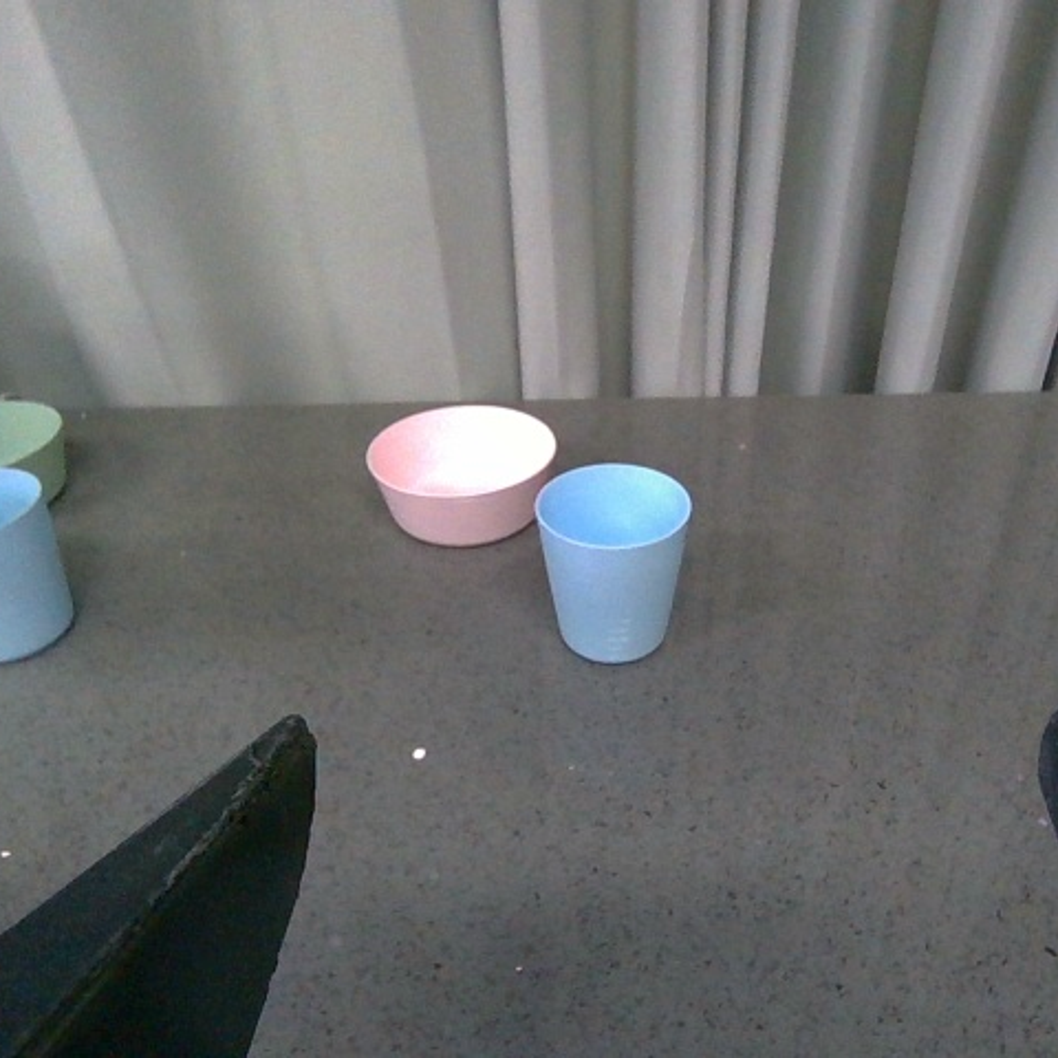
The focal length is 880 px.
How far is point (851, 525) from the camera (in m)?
0.564
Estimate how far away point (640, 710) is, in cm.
42.6
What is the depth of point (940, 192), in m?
0.641
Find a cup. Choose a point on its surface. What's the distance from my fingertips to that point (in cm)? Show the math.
Where the fingertips would meet: pixel (670, 736), depth ≈ 10.0 cm
Cup: pixel (613, 519), depth ≈ 47.3 cm
Ahead = object depth - fingertip depth = 47.3 - 10.0 = 37.3 cm
Right of the fingertips ≈ -0.2 cm
Down from the fingertips ≈ -3.3 cm
Distance = √(ahead² + right² + down²) = √(37.3² + (-0.2)² + (-3.3)²) = 37.4 cm
